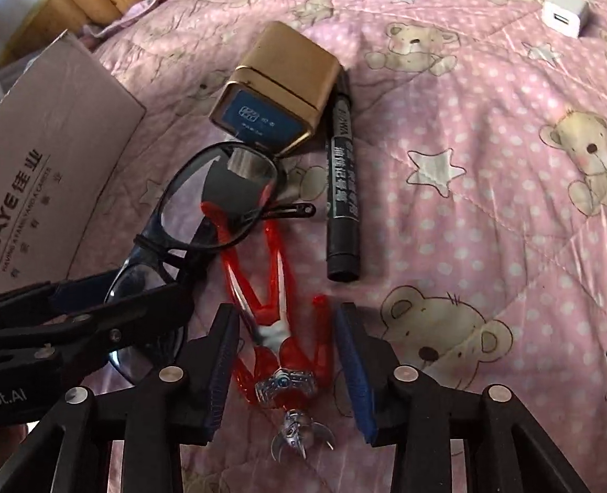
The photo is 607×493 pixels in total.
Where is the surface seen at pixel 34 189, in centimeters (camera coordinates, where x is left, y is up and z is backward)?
(20.3, 4.1, -18.0)

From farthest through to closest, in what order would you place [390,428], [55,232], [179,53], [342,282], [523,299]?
[179,53] > [55,232] > [342,282] > [523,299] > [390,428]

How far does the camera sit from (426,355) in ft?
0.356

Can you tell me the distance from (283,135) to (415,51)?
0.110 meters

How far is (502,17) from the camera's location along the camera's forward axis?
0.511 ft

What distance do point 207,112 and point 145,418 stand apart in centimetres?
21.9

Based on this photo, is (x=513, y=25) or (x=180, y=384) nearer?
(x=180, y=384)

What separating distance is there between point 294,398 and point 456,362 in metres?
0.061

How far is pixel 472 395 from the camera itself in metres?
0.074

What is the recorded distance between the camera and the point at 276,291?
0.442ft

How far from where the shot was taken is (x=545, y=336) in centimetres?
9.2

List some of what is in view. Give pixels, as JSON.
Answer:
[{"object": "glasses", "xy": [218, 197]}, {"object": "white charger", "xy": [564, 13]}]

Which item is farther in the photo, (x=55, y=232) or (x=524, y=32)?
(x=55, y=232)

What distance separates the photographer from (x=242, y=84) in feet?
0.416

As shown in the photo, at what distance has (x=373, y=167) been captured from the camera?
14.9 centimetres

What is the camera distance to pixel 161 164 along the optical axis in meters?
0.217

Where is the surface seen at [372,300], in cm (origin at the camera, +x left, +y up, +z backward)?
(-2.7, -2.2, -12.4)

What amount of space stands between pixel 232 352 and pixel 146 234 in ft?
0.259
